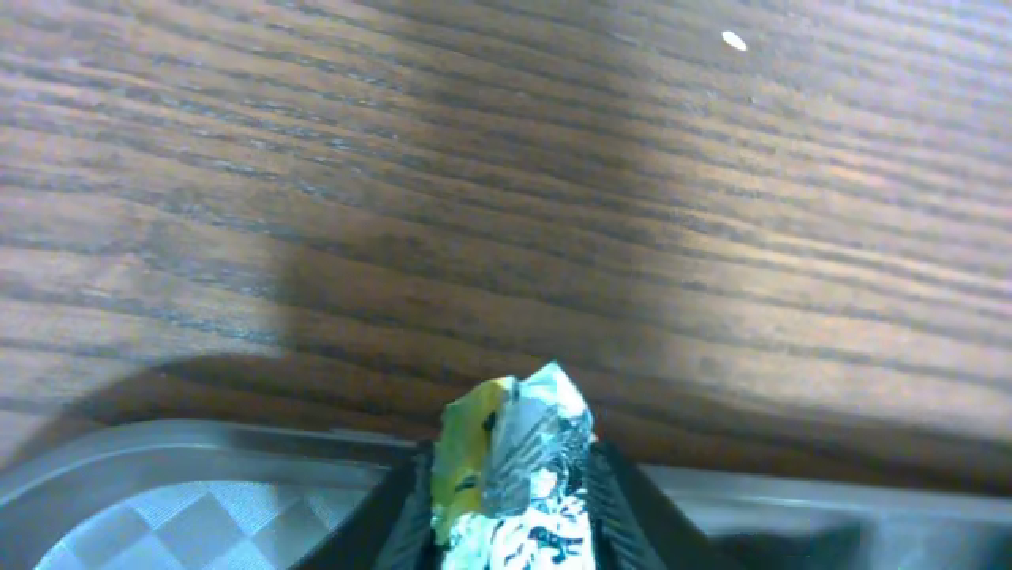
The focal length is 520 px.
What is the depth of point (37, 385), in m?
0.099
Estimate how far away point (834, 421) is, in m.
0.136
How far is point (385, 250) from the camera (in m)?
0.113
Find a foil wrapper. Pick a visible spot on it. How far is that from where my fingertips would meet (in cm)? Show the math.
Where the fingertips would meet: at (504, 468), depth ≈ 9.5 cm
Foil wrapper: at (511, 520), depth ≈ 7.6 cm
Forward = object depth - fingertip depth = 7.6 - 9.5 = -1.9 cm
Right of the fingertips ≈ 0.1 cm
Down from the fingertips ≈ 0.1 cm
Straight-line distance = √(forward² + right² + down²) = √((-1.9)² + 0.1² + 0.1²) = 1.9 cm
